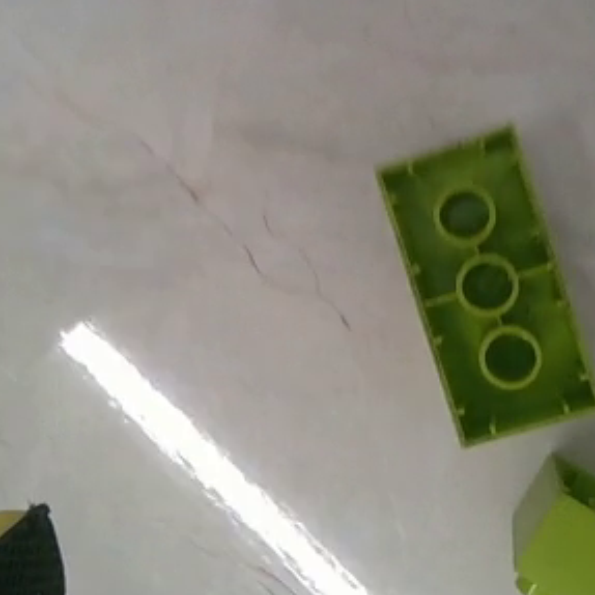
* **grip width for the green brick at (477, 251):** 3 cm.
